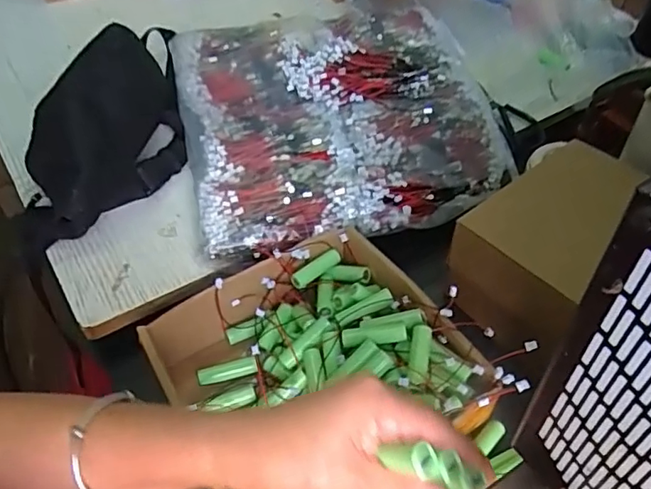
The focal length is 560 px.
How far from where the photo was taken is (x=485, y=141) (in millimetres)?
581

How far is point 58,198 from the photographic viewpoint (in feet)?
1.729

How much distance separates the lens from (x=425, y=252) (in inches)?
21.20

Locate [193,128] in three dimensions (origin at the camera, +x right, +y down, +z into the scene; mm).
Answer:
(-137, -120, 602)

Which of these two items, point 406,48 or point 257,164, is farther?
point 406,48

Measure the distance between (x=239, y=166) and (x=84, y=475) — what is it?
0.310 metres

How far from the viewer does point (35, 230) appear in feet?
1.764

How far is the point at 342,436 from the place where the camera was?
0.837 ft

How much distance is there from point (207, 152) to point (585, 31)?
519 millimetres

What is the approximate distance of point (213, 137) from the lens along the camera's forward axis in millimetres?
567

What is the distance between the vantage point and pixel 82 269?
52.2cm

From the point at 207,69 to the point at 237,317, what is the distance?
313mm

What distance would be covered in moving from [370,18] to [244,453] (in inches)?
23.29

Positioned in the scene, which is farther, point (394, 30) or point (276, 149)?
point (394, 30)

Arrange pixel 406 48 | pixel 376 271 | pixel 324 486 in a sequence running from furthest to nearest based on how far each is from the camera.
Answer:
pixel 406 48 > pixel 376 271 > pixel 324 486

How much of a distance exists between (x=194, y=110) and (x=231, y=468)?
1.511ft

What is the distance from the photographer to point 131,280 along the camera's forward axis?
1.690 ft

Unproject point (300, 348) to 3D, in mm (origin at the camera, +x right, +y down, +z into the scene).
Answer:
(-19, 81, 433)

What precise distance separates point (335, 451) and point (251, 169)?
33.1cm

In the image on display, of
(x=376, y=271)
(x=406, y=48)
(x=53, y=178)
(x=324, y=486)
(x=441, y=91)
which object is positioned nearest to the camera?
(x=324, y=486)

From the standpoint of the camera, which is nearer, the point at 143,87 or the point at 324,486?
the point at 324,486

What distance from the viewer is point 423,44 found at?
674mm

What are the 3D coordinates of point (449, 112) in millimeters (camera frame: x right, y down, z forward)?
(128, -135, 584)
